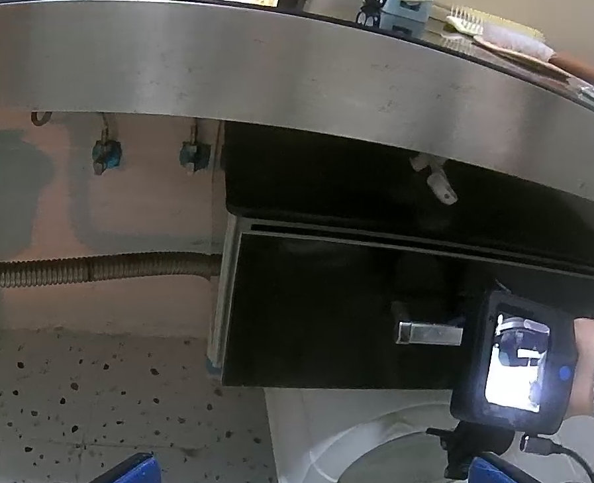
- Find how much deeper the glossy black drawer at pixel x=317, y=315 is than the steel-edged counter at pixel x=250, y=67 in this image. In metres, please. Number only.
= 0.217
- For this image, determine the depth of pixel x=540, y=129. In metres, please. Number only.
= 0.327
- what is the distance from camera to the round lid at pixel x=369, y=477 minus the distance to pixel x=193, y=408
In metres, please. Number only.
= -0.293
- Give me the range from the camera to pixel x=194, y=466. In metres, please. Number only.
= 0.839
